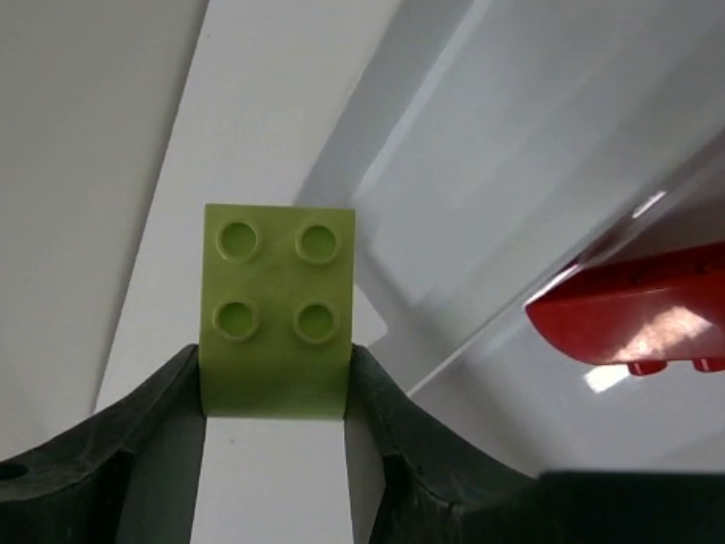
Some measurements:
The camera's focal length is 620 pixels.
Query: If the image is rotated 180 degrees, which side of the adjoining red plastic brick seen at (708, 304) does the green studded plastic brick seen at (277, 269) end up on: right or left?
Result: right
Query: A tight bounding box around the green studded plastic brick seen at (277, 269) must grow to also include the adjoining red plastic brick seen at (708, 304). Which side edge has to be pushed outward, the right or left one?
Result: right
